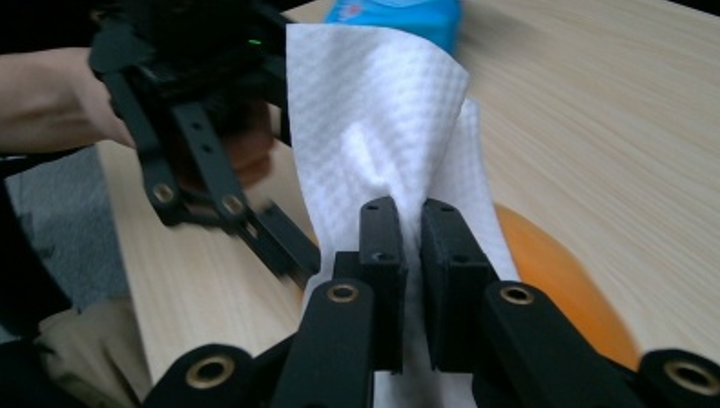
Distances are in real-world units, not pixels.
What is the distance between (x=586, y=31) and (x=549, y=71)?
88 millimetres

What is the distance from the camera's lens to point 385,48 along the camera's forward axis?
118mm

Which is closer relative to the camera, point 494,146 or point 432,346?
point 432,346

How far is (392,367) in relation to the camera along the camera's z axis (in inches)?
3.04

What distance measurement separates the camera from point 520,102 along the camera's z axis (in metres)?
0.35

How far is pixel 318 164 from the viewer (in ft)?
0.40

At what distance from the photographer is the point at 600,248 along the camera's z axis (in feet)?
0.81

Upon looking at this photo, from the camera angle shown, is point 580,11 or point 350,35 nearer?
point 350,35

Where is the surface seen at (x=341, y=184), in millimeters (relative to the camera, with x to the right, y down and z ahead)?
(-6, -6, 124)

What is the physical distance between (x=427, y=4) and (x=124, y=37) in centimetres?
26.0

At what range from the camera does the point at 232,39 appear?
0.562 feet

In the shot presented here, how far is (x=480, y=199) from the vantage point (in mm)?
134

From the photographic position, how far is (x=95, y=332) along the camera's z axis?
0.34 meters

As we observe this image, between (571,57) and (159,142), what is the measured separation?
0.38m

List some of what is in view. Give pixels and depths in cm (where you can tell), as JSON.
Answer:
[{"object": "white wipe", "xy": [390, 137], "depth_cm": 11.4}, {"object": "ball", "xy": [555, 274]}]

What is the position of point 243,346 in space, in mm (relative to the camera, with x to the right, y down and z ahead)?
(-68, 84, 232)

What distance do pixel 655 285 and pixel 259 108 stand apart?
0.807ft

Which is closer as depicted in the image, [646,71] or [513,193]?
[513,193]
